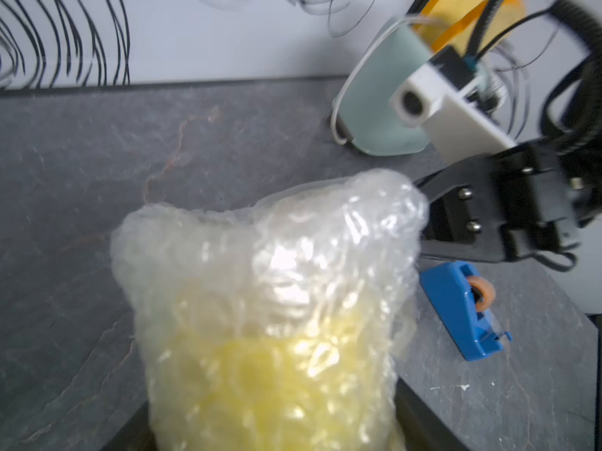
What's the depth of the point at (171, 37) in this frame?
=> The camera is 324mm from the point at (171, 37).
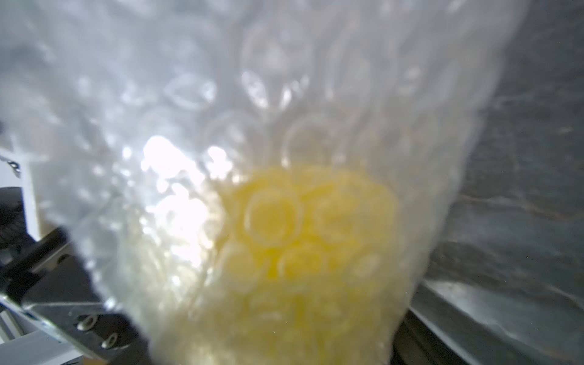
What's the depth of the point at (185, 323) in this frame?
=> The camera is 63mm from the point at (185, 323).
